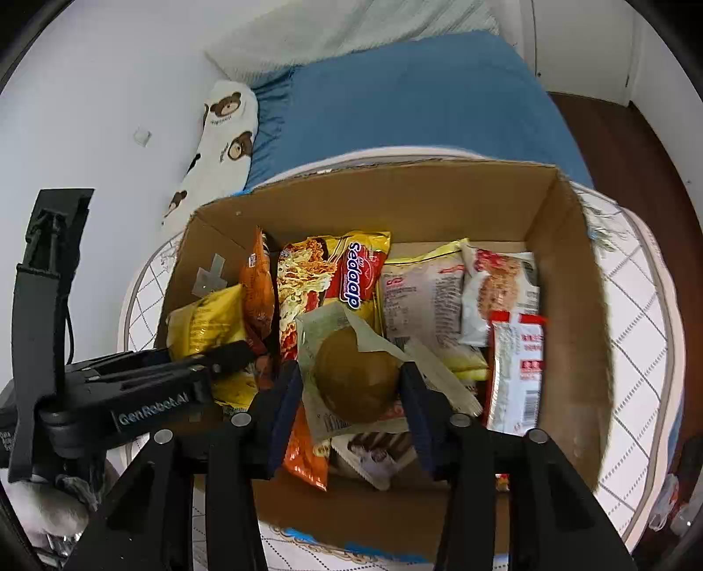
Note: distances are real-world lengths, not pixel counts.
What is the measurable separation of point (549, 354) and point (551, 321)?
1.12 inches

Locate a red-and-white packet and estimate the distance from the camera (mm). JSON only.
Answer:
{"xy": [516, 374], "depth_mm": 188}

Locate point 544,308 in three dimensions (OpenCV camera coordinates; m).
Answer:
(0.176, 0.011, 0.201)

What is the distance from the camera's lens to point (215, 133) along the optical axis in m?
0.982

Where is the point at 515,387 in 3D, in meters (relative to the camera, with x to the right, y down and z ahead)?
(0.137, 0.076, 0.187)

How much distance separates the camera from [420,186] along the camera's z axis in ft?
0.645

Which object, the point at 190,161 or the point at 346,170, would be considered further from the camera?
the point at 190,161

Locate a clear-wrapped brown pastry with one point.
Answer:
(354, 378)

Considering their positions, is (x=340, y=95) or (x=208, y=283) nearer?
(x=208, y=283)

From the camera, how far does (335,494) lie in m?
0.190

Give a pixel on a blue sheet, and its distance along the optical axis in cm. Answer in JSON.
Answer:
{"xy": [409, 106], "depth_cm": 84.6}

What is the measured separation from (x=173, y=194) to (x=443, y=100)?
46.36 inches

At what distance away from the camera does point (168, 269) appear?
1.282 ft

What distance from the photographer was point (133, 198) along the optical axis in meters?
0.752

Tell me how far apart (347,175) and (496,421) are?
23.1 cm

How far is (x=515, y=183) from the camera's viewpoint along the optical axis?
17.2 cm

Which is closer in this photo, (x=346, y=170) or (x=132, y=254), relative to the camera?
(x=346, y=170)

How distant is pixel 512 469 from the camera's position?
0.057 meters

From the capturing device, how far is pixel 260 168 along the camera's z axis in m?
0.988

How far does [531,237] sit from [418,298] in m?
0.133
